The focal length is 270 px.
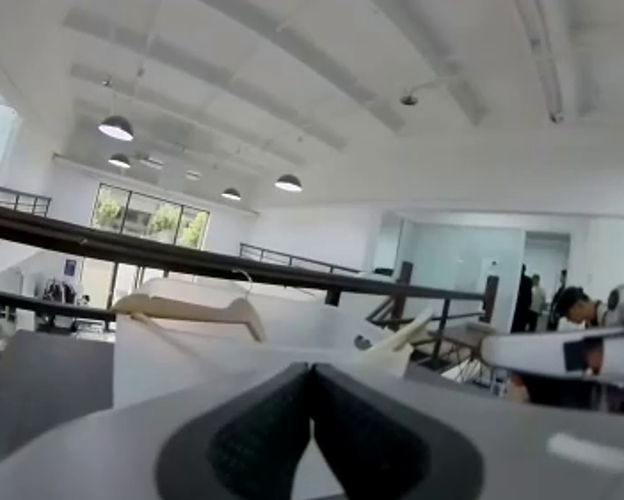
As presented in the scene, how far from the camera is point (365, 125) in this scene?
186.17 inches

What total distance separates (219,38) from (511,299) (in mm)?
6737

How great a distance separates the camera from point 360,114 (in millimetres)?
4446

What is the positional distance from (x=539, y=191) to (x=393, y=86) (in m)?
2.592

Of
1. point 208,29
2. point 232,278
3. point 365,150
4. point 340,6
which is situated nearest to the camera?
point 232,278

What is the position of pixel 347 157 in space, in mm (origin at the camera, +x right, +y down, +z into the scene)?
(774, -1994, 5530)

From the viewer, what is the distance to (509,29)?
1.893 m

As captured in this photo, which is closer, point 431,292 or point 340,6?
point 431,292

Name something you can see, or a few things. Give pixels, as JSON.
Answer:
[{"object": "container", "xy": [196, 356]}, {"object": "hangers", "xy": [180, 305]}]

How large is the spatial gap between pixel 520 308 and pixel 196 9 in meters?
7.615

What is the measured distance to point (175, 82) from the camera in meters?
3.897

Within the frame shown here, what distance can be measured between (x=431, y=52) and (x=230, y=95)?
3374 mm

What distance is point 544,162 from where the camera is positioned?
115.47 inches

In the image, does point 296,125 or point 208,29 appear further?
point 296,125

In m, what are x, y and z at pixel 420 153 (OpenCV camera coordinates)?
(1.945, -1.699, 4.407)

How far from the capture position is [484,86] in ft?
9.426

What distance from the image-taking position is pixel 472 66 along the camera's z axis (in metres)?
2.620

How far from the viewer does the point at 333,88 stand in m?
3.866
